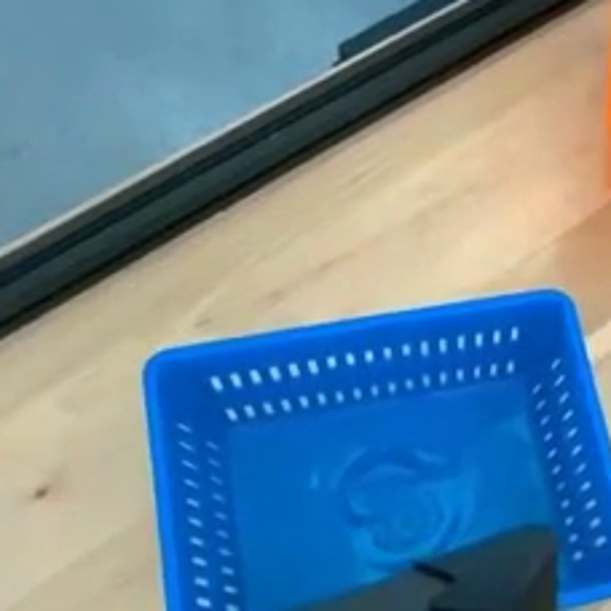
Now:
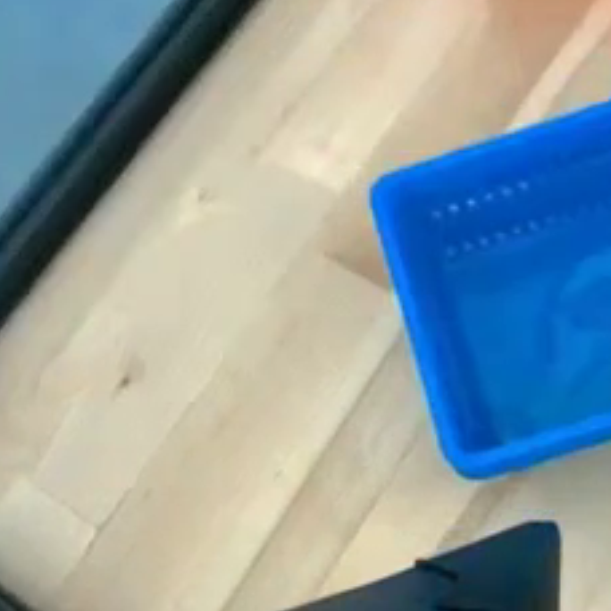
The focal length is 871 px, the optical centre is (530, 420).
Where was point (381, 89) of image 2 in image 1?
[422, 287]
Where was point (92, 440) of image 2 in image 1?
out of view
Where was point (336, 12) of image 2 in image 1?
[408, 188]
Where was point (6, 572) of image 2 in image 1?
out of view
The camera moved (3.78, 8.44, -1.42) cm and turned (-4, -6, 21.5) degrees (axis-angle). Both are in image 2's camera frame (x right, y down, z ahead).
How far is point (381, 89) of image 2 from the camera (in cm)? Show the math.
Match in image 1: (422, 287)
Lens distortion: small
Corrected for the turn = (422, 287) rotated by (4, 6, -21.5) degrees = (459, 259)
Disparity in y = 259 - 89 = 170 px
Pixels from centre = 259 - 420 = -161 px
Depth = (focal length * move down - pixels from centre * move ahead) / disparity = (871 * 8.44 - (-161) * (-1.42)) / 170 = (7351.24 - 228.62) / 170 = 7122.62 / 170 = 41.9 cm
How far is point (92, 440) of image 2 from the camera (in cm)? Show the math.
Match in image 1: out of view, so can't triangulate
Depth: about 37.2 cm
